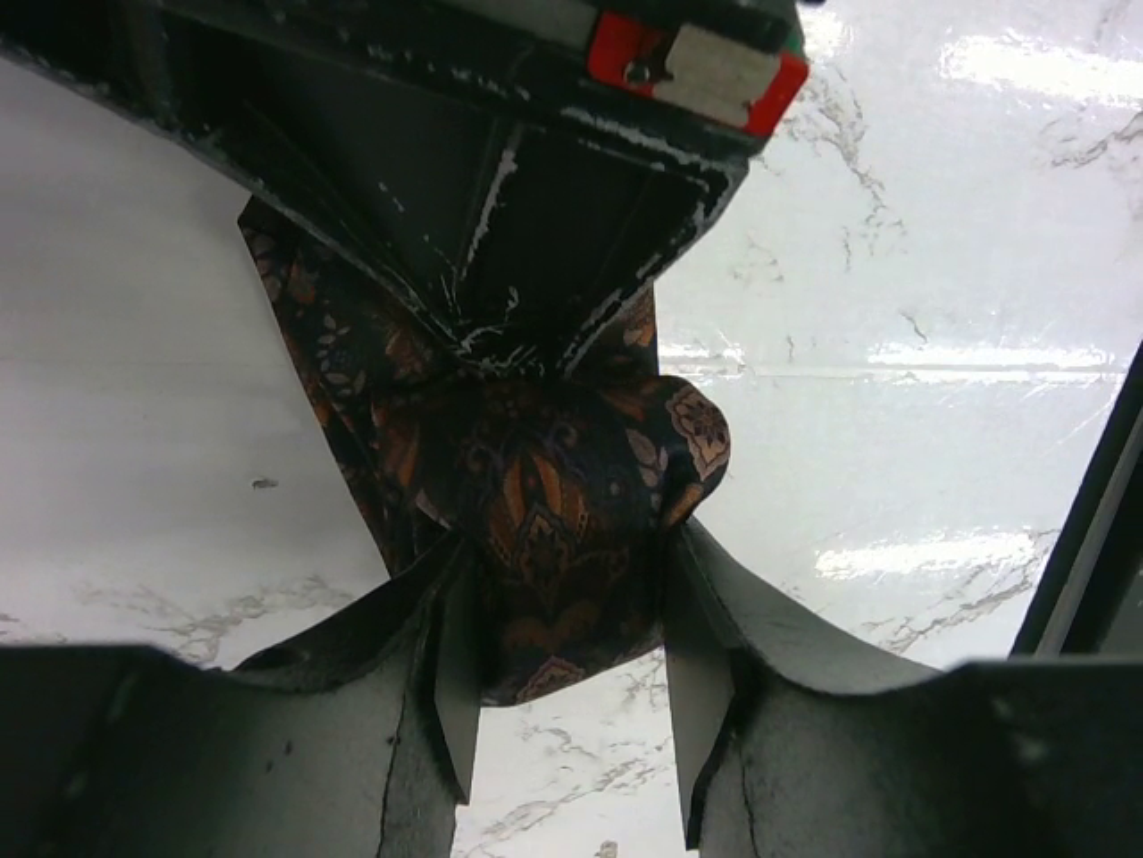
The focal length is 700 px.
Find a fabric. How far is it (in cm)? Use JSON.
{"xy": [568, 474], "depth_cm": 11.9}
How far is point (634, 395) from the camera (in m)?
0.130
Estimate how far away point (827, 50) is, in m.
0.147
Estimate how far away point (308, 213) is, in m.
0.091
